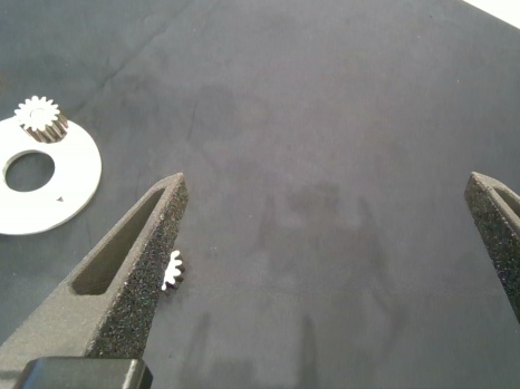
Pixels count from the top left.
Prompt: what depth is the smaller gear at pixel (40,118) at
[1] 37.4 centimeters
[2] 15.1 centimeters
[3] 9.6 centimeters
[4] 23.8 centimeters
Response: [1]

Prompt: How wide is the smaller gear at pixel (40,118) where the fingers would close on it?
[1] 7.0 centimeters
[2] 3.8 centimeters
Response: [2]

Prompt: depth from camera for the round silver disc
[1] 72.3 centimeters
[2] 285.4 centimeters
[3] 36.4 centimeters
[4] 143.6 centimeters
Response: [3]

